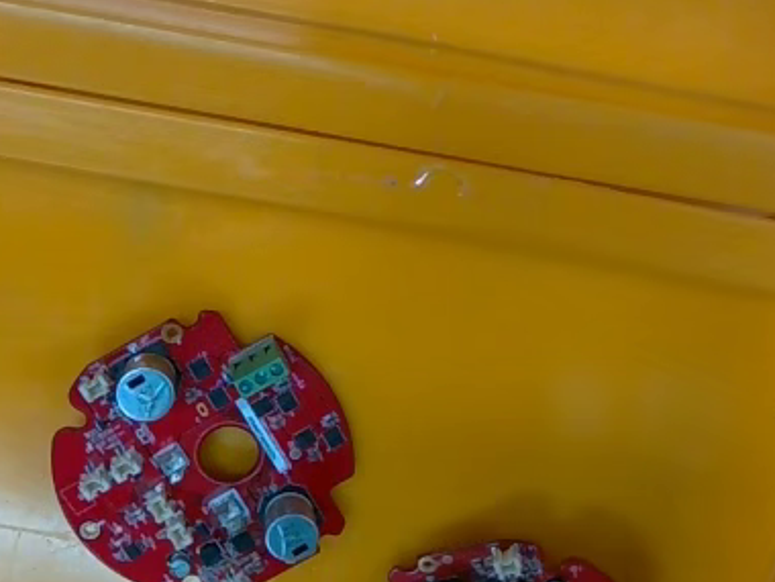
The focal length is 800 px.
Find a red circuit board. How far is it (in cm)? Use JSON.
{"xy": [143, 503], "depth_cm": 24.9}
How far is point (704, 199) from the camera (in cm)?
16.2
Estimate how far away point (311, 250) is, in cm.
23.4
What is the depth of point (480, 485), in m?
0.26
